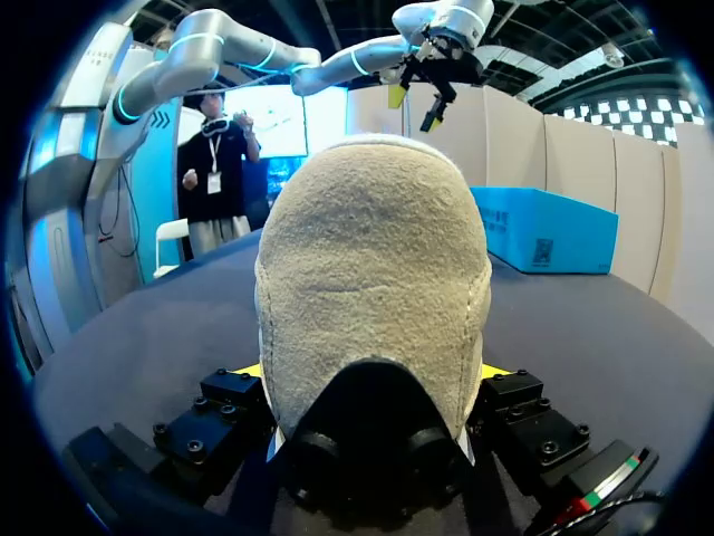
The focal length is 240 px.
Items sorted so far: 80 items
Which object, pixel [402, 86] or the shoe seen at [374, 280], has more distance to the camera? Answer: Pixel [402, 86]
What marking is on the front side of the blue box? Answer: A square black code, like a QR code
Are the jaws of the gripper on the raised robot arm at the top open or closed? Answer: Open
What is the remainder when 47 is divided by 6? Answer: The remainder is 5, because 6 times 7 is 42.
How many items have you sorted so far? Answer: 80 items
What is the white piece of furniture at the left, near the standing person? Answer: It is a white chair.
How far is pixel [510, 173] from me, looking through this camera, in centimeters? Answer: 157.4 centimetres
